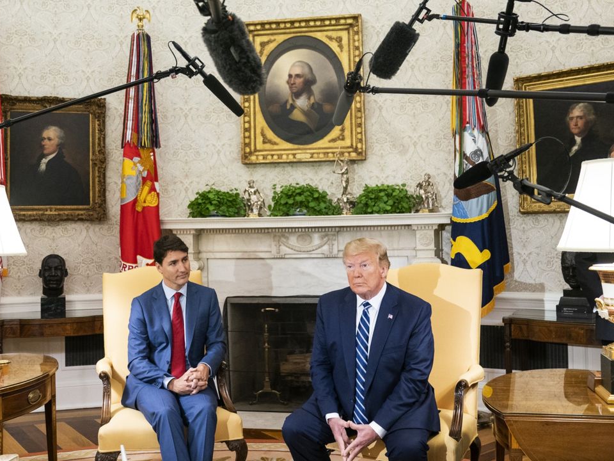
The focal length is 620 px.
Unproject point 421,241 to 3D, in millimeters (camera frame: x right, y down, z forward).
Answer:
(963, 89, 5215)

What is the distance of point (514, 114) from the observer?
5466 millimetres

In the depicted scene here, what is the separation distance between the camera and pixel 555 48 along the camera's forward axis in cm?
533

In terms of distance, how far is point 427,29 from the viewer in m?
5.66

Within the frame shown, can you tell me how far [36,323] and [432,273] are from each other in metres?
3.35

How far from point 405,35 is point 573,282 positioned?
11.5 ft

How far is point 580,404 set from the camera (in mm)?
2566

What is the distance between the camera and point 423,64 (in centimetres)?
571

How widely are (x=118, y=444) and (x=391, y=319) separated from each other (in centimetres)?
157

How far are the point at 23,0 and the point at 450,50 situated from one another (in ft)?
13.2

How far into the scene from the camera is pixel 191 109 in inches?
235

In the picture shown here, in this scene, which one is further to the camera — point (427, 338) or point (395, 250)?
point (395, 250)

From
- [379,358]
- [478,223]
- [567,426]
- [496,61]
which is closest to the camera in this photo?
[496,61]

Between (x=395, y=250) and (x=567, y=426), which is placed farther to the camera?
(x=395, y=250)

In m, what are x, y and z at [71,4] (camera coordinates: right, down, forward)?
(-2.27, -2.17, 5.86)

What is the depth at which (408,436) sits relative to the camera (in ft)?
9.24

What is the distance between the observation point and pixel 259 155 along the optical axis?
5812mm

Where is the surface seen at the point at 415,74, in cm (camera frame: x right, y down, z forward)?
(100, -144, 573)

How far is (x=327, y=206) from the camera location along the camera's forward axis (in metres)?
5.35

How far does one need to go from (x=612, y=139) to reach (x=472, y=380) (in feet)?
9.58

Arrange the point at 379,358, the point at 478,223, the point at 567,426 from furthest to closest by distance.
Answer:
the point at 478,223 > the point at 379,358 > the point at 567,426

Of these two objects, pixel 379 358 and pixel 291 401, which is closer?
pixel 379 358

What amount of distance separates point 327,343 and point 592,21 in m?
3.98
